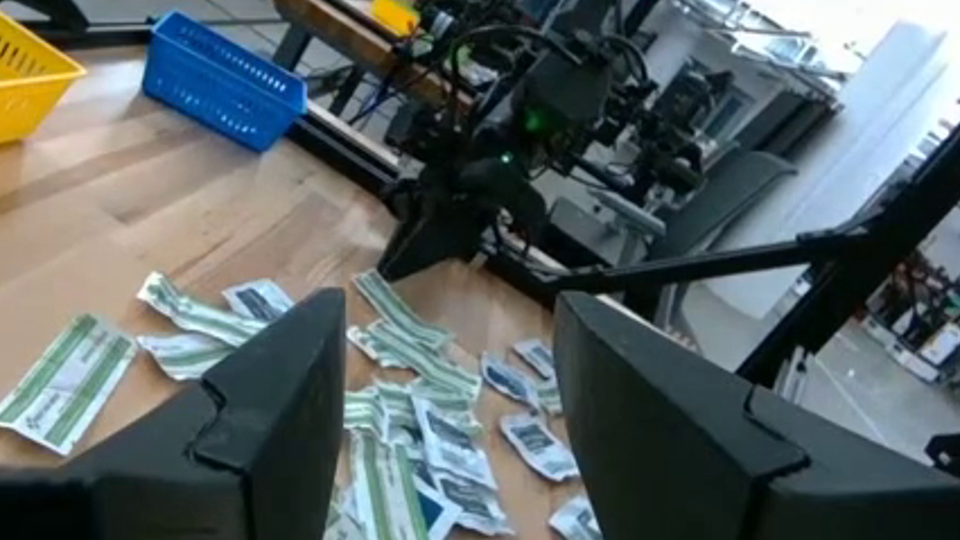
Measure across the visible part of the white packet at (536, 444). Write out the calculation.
True size ≈ 5.3 cm
Edge pixels: (511, 416), (568, 478)
Apparent size = sqrt((568 - 511)^2 + (478 - 416)^2) = 84 px
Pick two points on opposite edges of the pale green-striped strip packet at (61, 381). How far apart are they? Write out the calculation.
True size ≈ 3.4 cm
Edge pixels: (37, 363), (99, 409)
Apparent size = sqrt((99 - 37)^2 + (409 - 363)^2) = 77 px
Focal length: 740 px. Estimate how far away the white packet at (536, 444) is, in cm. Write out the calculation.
Depth = focal length * true size / apparent size = 740 * 5.3 / 84 = 46.7 cm
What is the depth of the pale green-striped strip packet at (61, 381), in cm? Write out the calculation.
Depth = focal length * true size / apparent size = 740 * 3.4 / 77 = 32.7 cm
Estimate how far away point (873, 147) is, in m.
3.410
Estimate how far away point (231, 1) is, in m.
4.179
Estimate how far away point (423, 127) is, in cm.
57.3
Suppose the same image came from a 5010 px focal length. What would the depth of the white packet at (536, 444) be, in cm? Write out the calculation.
Depth = focal length * true size / apparent size = 5010 * 5.3 / 84 = 316.1 cm
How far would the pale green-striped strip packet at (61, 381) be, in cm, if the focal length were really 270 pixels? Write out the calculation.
Depth = focal length * true size / apparent size = 270 * 3.4 / 77 = 11.9 cm
